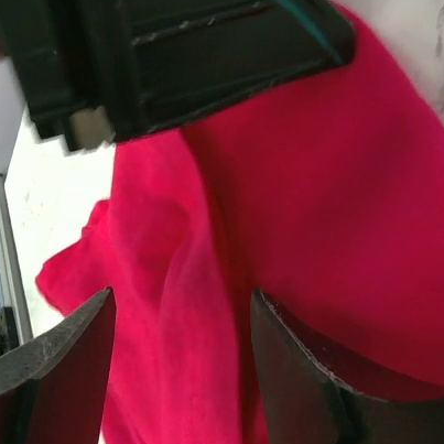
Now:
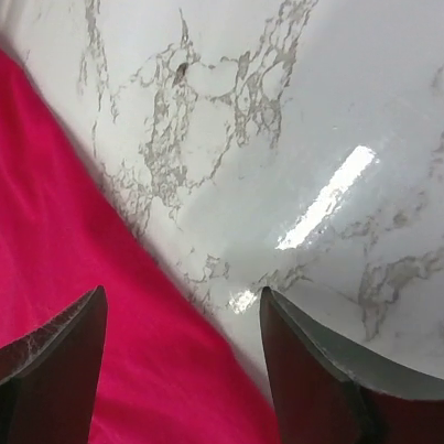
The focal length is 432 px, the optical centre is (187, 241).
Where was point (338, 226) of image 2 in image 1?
out of view
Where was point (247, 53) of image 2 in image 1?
out of view
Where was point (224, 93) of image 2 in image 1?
out of view
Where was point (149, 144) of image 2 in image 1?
out of view
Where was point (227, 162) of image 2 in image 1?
out of view
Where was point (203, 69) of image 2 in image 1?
out of view
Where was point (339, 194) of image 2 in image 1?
out of view
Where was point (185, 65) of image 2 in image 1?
out of view
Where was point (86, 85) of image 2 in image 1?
out of view
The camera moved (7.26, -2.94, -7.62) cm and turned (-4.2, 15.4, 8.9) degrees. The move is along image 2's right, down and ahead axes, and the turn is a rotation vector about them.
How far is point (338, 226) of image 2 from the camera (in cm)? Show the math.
In image 1: out of view, so can't triangulate
Depth by eye: about 14.0 cm
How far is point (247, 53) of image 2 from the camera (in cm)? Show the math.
In image 1: out of view, so can't triangulate
Depth by eye: about 15.3 cm
